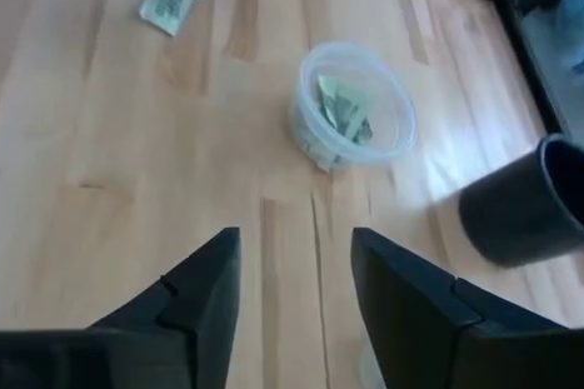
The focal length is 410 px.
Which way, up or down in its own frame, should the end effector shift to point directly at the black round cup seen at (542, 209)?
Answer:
down
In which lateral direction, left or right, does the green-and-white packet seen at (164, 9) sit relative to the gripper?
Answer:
left
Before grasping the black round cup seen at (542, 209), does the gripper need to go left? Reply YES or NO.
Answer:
NO
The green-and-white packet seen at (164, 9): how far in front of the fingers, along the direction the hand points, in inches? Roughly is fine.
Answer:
11 in
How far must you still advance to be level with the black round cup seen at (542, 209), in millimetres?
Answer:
189 mm
